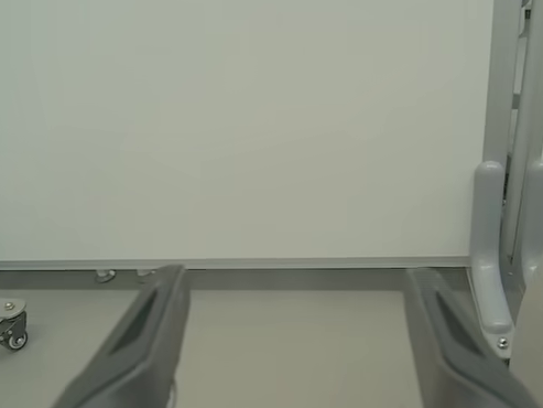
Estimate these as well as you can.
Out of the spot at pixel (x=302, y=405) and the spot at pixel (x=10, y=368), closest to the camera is the spot at pixel (x=302, y=405).
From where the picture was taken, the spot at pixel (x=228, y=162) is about 0.85m away.
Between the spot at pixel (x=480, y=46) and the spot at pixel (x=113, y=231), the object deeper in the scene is the spot at pixel (x=113, y=231).
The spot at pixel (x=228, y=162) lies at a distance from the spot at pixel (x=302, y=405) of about 0.38m.
